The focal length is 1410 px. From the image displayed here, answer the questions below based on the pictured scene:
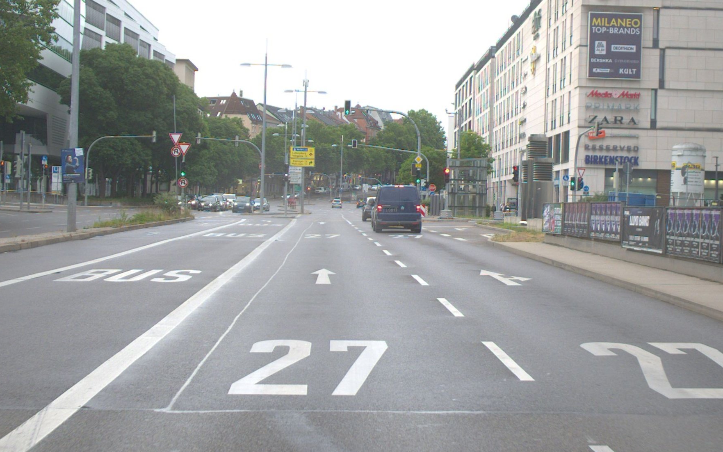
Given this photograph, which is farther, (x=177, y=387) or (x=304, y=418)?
(x=177, y=387)

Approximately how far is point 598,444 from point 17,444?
3582 millimetres

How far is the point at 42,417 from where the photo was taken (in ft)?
31.2

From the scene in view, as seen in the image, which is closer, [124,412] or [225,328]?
[124,412]

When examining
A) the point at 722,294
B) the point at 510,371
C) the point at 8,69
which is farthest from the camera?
the point at 8,69

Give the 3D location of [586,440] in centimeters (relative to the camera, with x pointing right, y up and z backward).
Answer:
(142, -135, -888)

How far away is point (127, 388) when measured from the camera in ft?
35.6

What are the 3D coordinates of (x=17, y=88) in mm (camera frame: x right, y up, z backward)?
(-18729, 7420, -76436)

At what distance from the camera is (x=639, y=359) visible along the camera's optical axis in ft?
43.7

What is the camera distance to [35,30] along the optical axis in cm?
7806

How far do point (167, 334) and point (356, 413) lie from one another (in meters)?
5.66

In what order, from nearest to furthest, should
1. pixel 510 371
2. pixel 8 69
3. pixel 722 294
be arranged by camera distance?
pixel 510 371 < pixel 722 294 < pixel 8 69

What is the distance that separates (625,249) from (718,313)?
13.7 meters

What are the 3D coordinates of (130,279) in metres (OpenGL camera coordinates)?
(-4.01, -0.92, -24.36)

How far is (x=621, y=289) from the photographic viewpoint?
76.9ft

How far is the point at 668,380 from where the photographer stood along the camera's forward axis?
12.0 metres

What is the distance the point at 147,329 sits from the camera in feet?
51.2

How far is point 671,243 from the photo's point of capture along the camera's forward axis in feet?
88.3

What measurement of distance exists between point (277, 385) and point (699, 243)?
49.7 feet

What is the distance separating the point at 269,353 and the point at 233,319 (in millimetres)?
3379

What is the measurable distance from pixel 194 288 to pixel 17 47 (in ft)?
190

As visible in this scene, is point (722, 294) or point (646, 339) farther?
point (722, 294)

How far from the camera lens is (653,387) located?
37.6ft
